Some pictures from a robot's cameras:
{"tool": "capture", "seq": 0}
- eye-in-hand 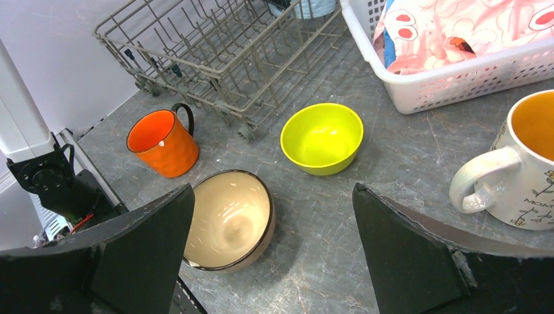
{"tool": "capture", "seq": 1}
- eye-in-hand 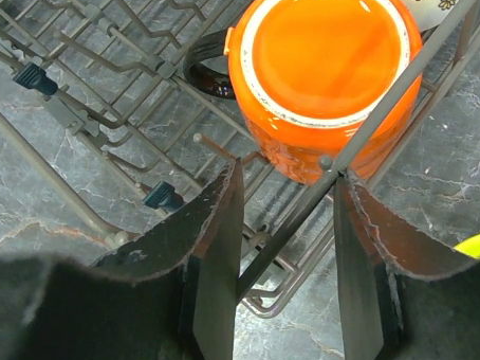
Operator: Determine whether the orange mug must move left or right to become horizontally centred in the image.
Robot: left
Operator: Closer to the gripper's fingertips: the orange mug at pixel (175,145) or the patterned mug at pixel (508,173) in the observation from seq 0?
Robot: patterned mug
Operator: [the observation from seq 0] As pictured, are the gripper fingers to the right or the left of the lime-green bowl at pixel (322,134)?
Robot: left
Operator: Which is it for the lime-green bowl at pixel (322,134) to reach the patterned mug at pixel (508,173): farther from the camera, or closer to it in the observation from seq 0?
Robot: closer
